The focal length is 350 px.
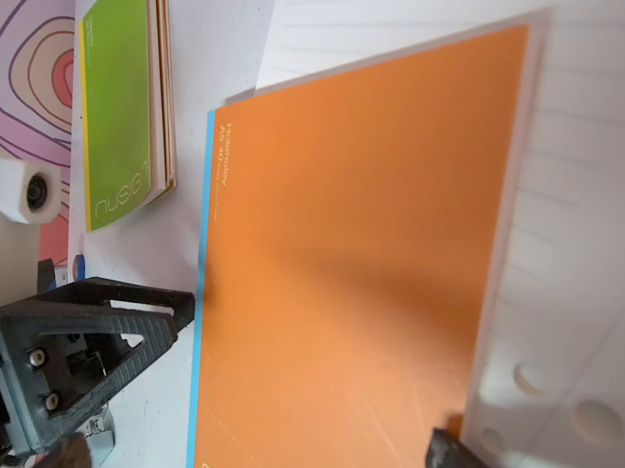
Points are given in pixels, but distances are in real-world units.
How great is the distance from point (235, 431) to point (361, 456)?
0.262ft

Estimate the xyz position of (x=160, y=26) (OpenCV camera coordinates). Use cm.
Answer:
(-11.7, -14.6, 25.9)

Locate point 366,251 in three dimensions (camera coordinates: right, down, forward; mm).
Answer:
(17, 6, 123)

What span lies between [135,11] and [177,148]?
0.122 meters

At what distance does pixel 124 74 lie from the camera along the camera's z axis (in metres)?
0.279

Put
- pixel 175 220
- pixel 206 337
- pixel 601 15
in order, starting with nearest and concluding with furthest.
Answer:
1. pixel 601 15
2. pixel 206 337
3. pixel 175 220

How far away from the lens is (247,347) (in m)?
0.167

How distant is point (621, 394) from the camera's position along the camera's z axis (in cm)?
8.2

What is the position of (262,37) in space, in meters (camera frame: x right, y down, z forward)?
(-0.026, -0.090, 0.175)

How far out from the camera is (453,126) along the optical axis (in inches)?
4.18

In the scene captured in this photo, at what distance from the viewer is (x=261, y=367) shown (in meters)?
0.159

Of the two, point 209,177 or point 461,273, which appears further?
point 209,177

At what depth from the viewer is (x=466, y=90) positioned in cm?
10.4

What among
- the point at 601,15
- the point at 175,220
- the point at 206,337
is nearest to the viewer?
the point at 601,15

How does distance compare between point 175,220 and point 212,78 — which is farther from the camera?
point 175,220

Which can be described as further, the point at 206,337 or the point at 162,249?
the point at 162,249

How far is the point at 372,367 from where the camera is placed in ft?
0.394

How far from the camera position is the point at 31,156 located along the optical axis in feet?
1.738

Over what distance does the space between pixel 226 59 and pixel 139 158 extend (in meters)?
0.110

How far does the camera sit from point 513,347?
0.095m

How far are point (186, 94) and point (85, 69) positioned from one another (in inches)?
7.78

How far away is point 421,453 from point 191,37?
24.9 centimetres

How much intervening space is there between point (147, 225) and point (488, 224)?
0.257 meters
